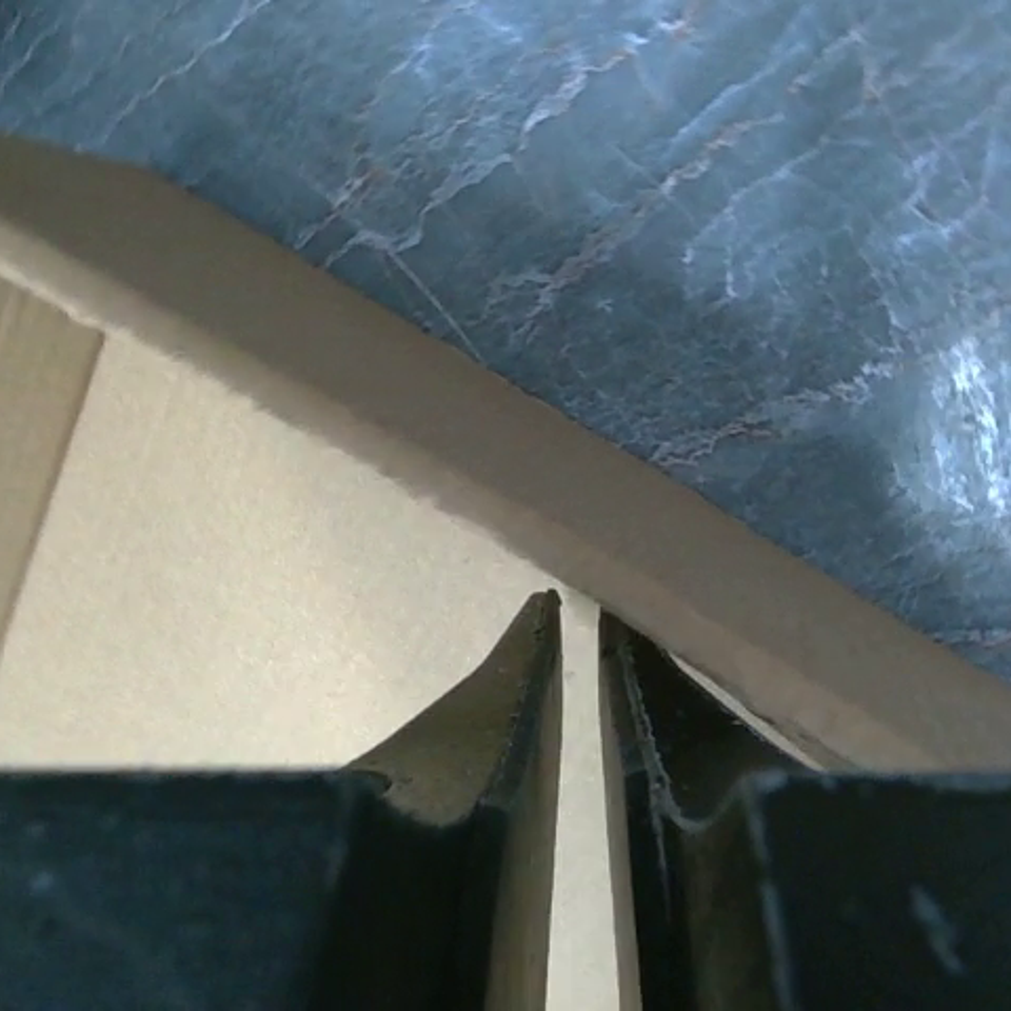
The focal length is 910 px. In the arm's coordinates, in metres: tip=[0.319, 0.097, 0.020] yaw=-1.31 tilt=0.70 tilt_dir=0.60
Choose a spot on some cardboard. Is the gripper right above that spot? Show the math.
Cardboard: at (137, 517)
Where the gripper would land: (597, 589)
Offset right in the picture ≈ -0.095 m
Offset up in the picture ≈ 0.007 m
Picture right, in the arm's axes = (cos(yaw), sin(yaw)) = (cos(-1.31), sin(-1.31)) = (0.258, -0.966)
Picture up, in the arm's axes = (-sin(yaw), cos(yaw)) = (0.966, 0.258)
Move = offset right * picture right + offset up * picture up = -0.095 * (0.258, -0.966) + 0.007 * (0.966, 0.258) = (-0.018, 0.094) m
Goal = tip + move = (0.319, 0.097) + (-0.018, 0.094) = (0.301, 0.191) m
Distance to move = sqrt((-0.018)^2 + 0.094^2) = 0.096 m
Lined up (within 0.02 m)? 0.096 >= 0.02, so no
